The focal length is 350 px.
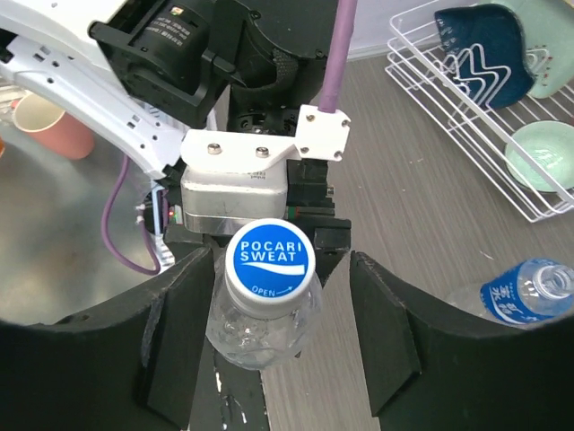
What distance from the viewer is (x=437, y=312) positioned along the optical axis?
0.271 ft

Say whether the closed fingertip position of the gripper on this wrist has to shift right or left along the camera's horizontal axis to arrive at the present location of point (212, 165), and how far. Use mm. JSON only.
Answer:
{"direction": "left", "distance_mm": 27}

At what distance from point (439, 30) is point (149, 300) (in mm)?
710

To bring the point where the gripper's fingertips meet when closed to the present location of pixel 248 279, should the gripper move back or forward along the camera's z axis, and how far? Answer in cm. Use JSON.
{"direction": "back", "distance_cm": 4.5}

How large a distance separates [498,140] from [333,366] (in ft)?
1.528

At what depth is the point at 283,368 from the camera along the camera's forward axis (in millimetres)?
491

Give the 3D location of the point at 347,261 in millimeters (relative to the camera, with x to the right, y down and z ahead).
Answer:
(92, 72, 544)

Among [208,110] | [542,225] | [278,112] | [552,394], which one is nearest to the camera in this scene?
[552,394]

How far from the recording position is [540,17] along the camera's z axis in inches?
23.02

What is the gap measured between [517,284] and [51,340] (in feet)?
1.342

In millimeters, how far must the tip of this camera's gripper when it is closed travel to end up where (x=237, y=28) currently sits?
124

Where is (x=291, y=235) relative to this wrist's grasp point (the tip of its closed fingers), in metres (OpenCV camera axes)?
(0.004, -0.012, -0.039)

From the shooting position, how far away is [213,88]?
0.232 m

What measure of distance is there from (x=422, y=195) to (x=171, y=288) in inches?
21.64

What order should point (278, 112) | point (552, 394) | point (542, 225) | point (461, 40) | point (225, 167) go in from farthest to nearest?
point (461, 40) > point (542, 225) > point (278, 112) > point (225, 167) > point (552, 394)

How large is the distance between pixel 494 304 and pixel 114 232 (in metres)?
0.553

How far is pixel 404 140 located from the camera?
24.41 inches

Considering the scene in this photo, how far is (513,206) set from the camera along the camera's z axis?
567 millimetres

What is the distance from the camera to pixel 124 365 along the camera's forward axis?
0.219 feet

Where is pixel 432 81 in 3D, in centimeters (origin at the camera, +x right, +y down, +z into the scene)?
(26.8, -24.8, 64.7)

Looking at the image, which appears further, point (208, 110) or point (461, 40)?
point (461, 40)

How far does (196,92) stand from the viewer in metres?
0.235

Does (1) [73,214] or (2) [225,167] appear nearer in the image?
(2) [225,167]

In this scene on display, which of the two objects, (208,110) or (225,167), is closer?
(225,167)

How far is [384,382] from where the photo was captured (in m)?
0.098

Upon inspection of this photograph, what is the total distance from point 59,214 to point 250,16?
0.563m

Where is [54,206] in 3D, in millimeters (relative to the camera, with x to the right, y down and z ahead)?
(-399, -14, 593)
